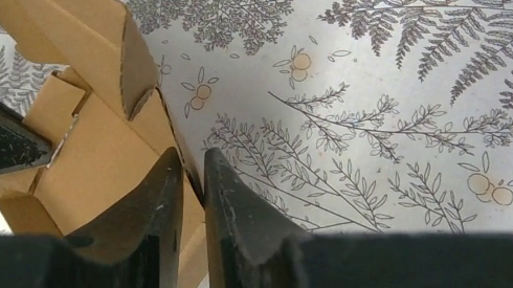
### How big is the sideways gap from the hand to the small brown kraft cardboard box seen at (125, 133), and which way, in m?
0.040 meters to the left, approximately.

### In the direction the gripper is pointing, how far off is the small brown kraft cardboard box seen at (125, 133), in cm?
Approximately 7.0 centimeters.

